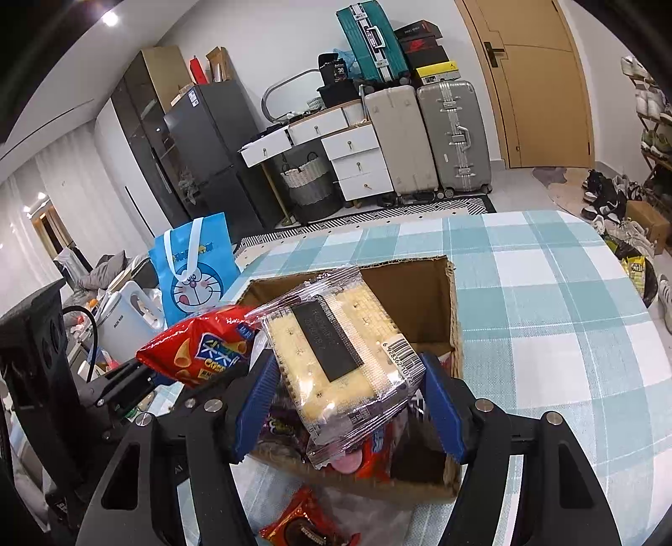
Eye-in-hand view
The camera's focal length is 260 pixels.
The surface at <385, 200> is how far from the camera? Answer in m.
1.89
quick q: the surface at <363, 189> under 0.8 m from the cam?
no
How far from the camera would you say the surface at <284, 209> is? Answer in m.
2.21
From where the camera is, is the surface at <230, 206> the more distant one compared to the surface at <498, 185>?
yes
How far apart, point to point, are the surface at <284, 209> and the surface at <310, 198>? Answer in m.
0.33
Roughly how far is the surface at <230, 206> from the surface at <498, 185> in the actual scene? Answer in m.
2.34
